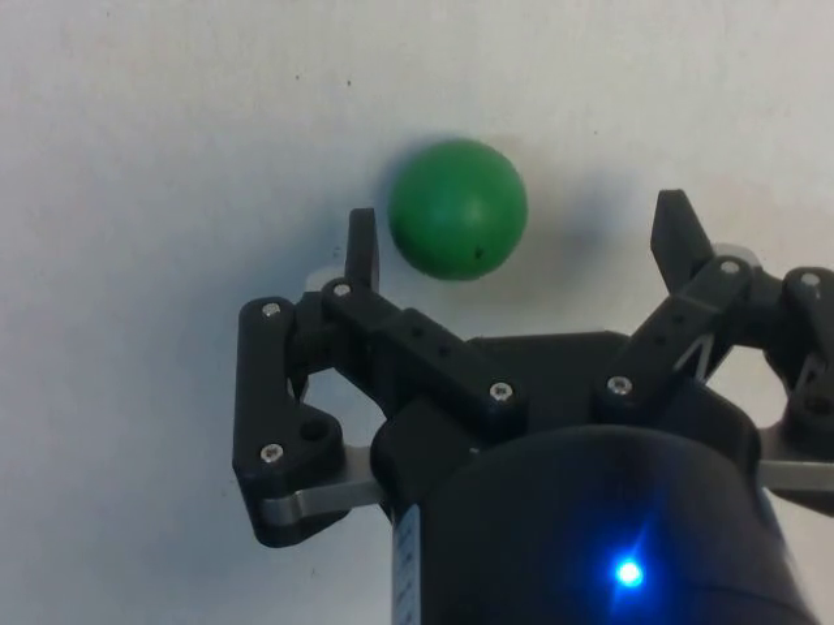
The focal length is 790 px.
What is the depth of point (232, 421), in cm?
33.6
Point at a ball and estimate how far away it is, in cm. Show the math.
Pixel: (458, 207)
Edges: (458, 138), (458, 280)
Size in the image = 280 - 138 = 142 px
Physical size: about 4.4 cm
Distance = focal length * physical size / size in the image = 790 * 4.4 / 142 = 24.5 cm
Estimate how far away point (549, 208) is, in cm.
27.8
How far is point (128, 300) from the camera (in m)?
0.296
